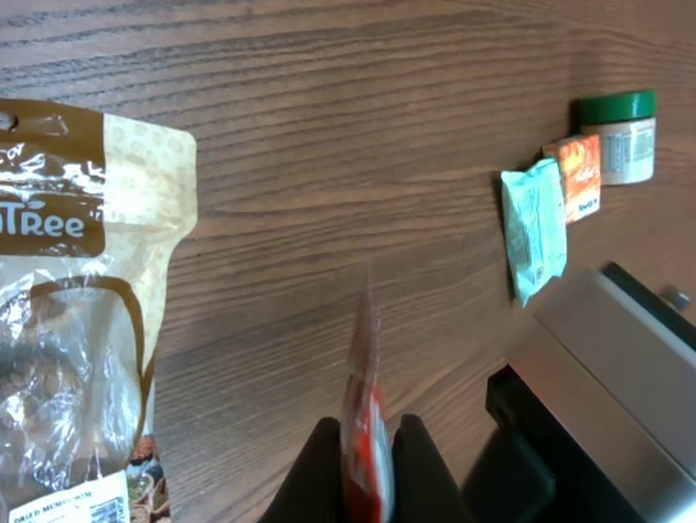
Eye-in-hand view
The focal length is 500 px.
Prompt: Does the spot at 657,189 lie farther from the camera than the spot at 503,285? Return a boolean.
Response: True

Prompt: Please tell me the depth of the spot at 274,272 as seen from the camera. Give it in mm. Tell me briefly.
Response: About 296 millimeters from the camera.

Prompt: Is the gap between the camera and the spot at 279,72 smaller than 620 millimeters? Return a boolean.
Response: True

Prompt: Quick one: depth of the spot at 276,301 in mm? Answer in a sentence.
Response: The depth is 300 millimeters.

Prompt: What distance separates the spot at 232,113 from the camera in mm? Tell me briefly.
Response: Roughly 267 millimeters from the viewpoint.

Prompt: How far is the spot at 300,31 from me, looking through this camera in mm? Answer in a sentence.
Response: It's roughly 285 millimeters from the lens.

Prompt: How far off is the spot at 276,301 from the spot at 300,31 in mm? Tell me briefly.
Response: Straight line: 157 millimeters.

